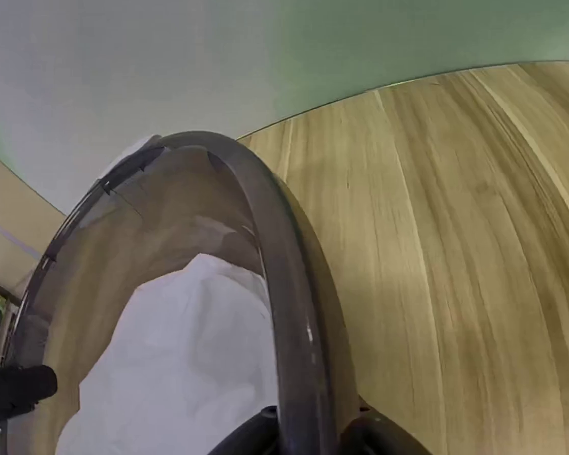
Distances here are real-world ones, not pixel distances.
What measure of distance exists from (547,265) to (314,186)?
24.1 centimetres

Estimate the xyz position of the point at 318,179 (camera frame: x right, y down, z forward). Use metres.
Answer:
(0.037, -0.055, 0.323)

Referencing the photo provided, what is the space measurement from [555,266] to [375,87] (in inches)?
13.47

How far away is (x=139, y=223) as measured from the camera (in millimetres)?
251

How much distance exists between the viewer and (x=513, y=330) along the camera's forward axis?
143mm

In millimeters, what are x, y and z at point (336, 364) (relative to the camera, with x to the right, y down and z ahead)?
(14, 37, 72)

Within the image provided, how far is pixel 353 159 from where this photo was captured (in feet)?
1.032

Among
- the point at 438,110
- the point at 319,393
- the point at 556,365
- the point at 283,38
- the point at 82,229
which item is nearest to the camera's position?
the point at 319,393

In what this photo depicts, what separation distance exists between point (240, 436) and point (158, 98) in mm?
490

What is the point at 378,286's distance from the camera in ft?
0.706

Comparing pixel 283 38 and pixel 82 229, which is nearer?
pixel 82 229

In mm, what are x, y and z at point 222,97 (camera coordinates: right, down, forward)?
(-99, -204, 424)

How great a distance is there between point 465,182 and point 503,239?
0.069 meters

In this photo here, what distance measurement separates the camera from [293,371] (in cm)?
7.0

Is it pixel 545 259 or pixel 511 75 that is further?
pixel 511 75

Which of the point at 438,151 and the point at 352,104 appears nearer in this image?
the point at 438,151

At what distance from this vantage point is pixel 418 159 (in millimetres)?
270

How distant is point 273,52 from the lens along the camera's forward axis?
363 mm

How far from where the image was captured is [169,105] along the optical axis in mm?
435

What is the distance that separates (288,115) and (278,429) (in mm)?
443

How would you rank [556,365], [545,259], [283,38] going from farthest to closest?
[283,38] > [545,259] > [556,365]

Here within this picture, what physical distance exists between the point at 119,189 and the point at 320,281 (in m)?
0.223

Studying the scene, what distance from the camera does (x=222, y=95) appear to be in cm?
42.0
